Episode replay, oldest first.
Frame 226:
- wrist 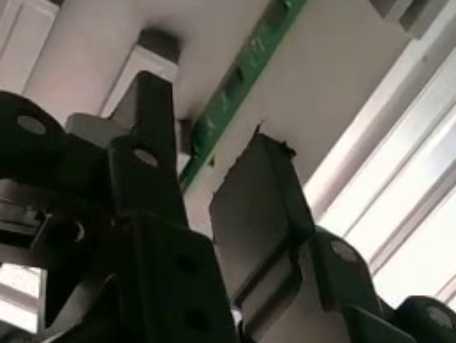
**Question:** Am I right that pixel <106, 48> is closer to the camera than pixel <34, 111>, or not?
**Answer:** no

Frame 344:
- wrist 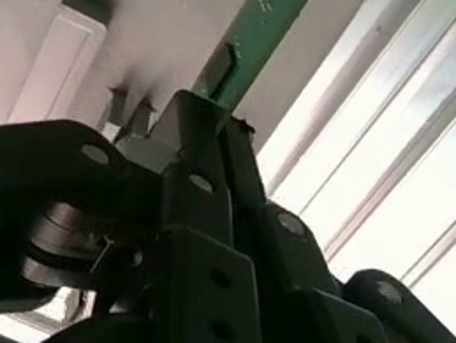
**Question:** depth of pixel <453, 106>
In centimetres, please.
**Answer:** approx. 27.1 cm

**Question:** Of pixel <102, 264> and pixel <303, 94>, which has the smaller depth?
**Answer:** pixel <102, 264>

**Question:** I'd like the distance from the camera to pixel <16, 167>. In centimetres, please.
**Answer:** approx. 10.2 cm

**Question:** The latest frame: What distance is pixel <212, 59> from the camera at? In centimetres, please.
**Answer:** approx. 17.0 cm

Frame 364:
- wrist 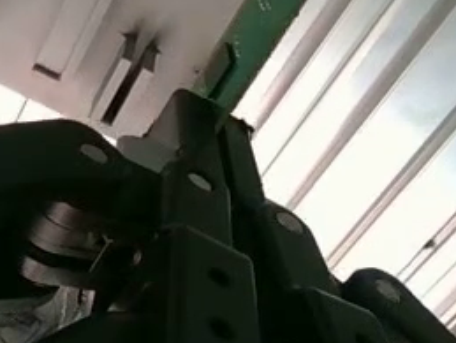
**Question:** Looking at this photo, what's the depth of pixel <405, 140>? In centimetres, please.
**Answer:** approx. 34.4 cm

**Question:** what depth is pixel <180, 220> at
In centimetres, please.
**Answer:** approx. 10.7 cm

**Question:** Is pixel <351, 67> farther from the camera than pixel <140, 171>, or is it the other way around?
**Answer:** pixel <351, 67>

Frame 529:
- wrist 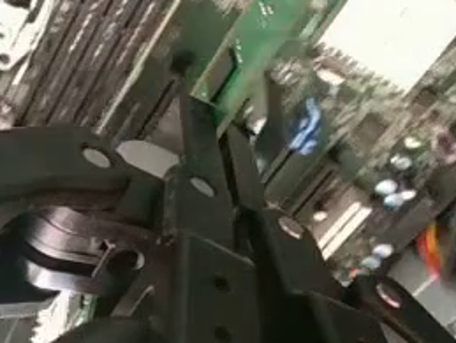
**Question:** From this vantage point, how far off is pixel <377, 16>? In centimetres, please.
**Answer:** approx. 27.7 cm

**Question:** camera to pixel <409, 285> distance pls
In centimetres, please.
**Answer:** approx. 33.3 cm

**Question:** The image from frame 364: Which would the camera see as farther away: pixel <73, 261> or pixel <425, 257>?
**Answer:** pixel <425, 257>

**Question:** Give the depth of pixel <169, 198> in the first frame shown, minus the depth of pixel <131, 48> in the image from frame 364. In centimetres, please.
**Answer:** -18.1 cm

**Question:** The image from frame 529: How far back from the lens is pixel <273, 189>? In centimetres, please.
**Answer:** approx. 33.3 cm

